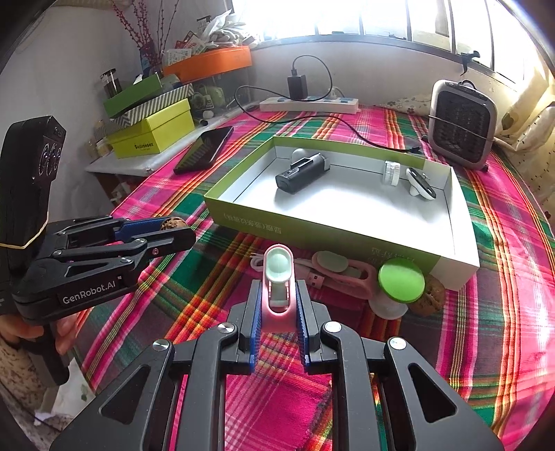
Using depth, how far is the surface at 324,104 from the surface at 188,263 (centimetres)? Number only.

45.2

What distance is there between the surface at 403,142 and the surface at 108,156 (centimetres)? Number only.

93.1

Estimate how far from the lens the surface at 344,385 is. [centimetres] Number only.

4.9

What distance separates the surface at 188,263 from the camera (centimetres)? Number only.

18.8

How far does the camera sit from the surface at 403,142 (centimetres)? Number only.

29.5

Is the surface at 324,104 more in the foreground than the surface at 245,172?

No.

What's the camera's distance to the surface at 261,390 (centimetres)? Number only.

10.7

How far is the surface at 344,385 to the surface at 261,390 (centimetres)? Number only.

8.3

